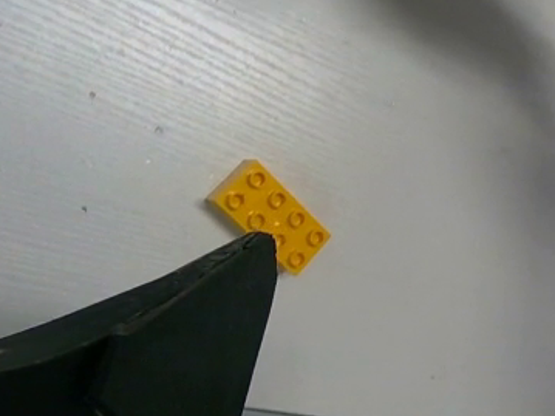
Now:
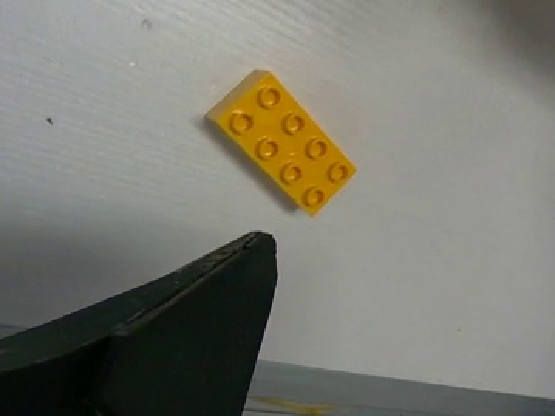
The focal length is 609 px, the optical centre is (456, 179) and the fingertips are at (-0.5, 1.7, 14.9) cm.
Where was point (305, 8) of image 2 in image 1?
[282, 109]
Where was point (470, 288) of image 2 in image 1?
[441, 339]
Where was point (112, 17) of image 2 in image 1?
[132, 127]
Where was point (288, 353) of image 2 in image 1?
[281, 403]
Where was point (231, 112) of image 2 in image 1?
[226, 193]
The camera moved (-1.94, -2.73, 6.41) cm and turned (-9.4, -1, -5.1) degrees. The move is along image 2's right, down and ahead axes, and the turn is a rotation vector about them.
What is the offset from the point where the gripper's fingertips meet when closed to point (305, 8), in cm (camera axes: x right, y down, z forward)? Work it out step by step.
In image 1: (282, 109)
Lens distortion: small, but there's too little parallax to triangulate reliably
Estimated depth ≈ 28.1 cm
Right of the camera = (x - centre x) × depth / focal length = (305 - 456) × 28.1 / 609 = -7.0 cm
Down from the camera = (y - centre y) × depth / focal length = (8 - 179) × 28.1 / 609 = -7.9 cm
Offset = (right, down, depth) - fingertips = (-7.0, -7.9, 28.1) - (-0.5, 1.7, 14.9) = (-6.5, -9.6, 13.2) cm
Is that point where the fingertips would close? no
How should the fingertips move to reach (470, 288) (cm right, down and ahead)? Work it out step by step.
In image 1: (441, 339)
Lens distortion: small
Corrected for the turn = (441, 339) rotated by (9.4, 1, 5.1) degrees = (443, 234)
Parallax in y = 234 - 288 = -54 px
Pixels from centre = 234 - 179 = 55 px
Depth = (focal length × move down - pixels from centre × move ahead) / parallax = (609 × (-2.73) - 55 × 6.41) / (-54) = (-1662.57 - 352.55) / (-54) = -2015.12 / (-54) = 37.3 cm
Right of the camera = (x - centre x) × depth / focal length = (470 - 456) × 37.3 / 609 = 0.9 cm
Down from the camera = (y - centre y) × depth / focal length = (288 - 179) × 37.3 / 609 = 6.7 cm
Offset = (right, down, depth) - fingertips = (0.9, 6.7, 37.3) - (-0.5, 1.7, 14.9) = (1.4, 5.0, 22.4) cm
Is that point where the fingertips would close? no
